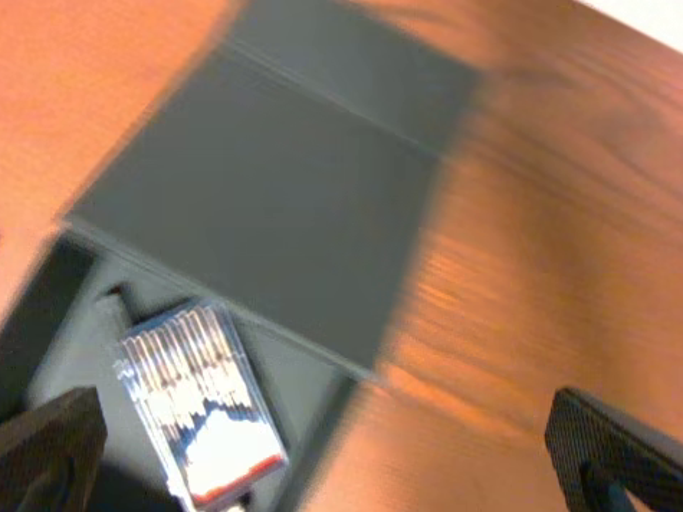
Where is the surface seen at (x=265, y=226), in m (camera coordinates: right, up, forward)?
(-0.047, 0.018, 0.285)

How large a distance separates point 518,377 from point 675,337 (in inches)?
5.37

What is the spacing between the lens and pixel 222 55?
341 mm

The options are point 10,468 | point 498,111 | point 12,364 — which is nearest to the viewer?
point 10,468

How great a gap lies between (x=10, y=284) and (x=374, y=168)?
26.9 centimetres

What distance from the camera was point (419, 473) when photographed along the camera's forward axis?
35.1 centimetres

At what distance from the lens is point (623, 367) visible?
0.377m

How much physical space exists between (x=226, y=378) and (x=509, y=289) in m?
0.223

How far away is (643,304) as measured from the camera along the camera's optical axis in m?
0.381

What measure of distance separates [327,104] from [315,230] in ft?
0.366

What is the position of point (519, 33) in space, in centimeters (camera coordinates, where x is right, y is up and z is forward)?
(14.1, 17.6, 37.3)

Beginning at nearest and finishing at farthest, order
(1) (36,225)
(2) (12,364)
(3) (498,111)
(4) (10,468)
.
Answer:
(4) (10,468), (2) (12,364), (1) (36,225), (3) (498,111)

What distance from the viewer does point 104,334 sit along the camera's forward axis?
32.3cm

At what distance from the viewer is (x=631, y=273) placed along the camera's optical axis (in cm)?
38.0

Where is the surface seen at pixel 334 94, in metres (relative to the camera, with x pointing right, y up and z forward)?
(-0.006, 0.122, 0.352)

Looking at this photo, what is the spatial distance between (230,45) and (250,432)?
0.281 metres

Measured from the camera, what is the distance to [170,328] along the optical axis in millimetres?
317

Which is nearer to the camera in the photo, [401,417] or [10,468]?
[10,468]

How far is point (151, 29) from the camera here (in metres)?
0.335

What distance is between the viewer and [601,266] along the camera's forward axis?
1.237 feet

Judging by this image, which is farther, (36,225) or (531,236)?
(531,236)

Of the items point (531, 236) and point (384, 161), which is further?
point (531, 236)

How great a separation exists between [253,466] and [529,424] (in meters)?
0.211
